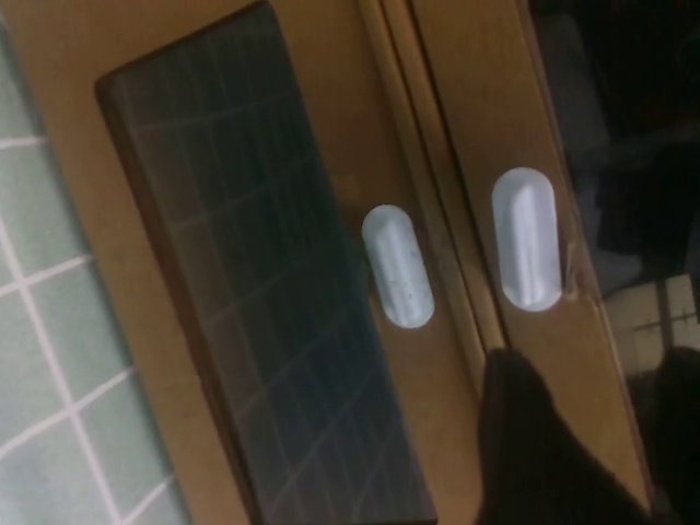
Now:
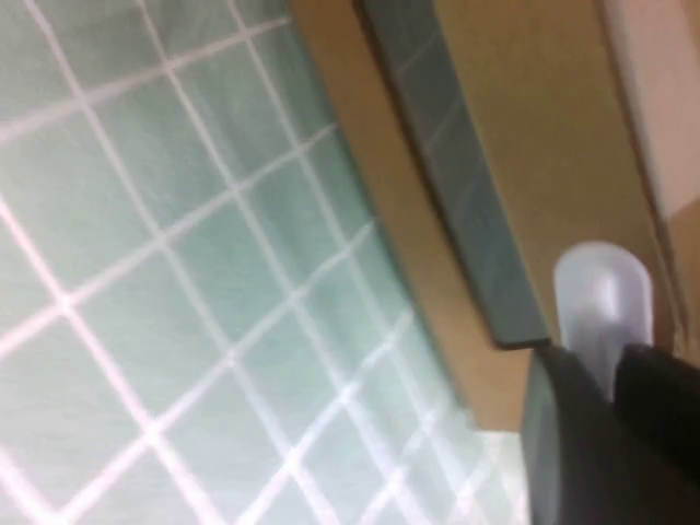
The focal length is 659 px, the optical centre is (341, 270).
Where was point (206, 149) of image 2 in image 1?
out of view
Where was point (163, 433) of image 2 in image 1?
out of view
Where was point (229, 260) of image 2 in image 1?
out of view
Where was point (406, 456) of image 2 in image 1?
out of view
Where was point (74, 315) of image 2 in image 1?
out of view
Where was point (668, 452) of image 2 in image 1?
on the gripper
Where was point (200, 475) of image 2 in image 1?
out of view
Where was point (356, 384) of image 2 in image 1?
out of view
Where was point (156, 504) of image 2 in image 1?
out of view
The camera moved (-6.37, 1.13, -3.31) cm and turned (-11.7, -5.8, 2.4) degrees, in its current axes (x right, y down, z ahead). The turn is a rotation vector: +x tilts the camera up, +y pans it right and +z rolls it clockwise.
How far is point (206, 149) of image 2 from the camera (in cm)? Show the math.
Match in image 1: out of view, so can't triangulate
Depth: about 25.3 cm
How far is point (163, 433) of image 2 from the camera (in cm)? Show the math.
Match in image 1: out of view, so can't triangulate
Depth: about 22.1 cm
